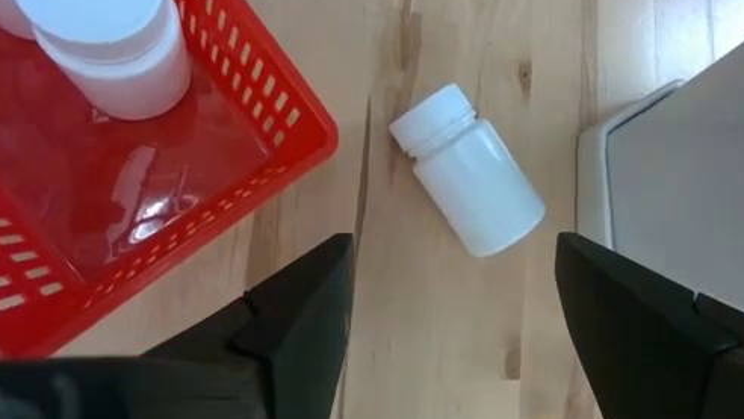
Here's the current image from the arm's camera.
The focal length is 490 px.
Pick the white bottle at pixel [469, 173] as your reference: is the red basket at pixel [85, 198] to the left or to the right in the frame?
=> left
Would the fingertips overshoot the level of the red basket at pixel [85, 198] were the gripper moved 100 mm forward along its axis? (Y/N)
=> Y
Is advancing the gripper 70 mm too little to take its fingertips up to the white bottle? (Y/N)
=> Y
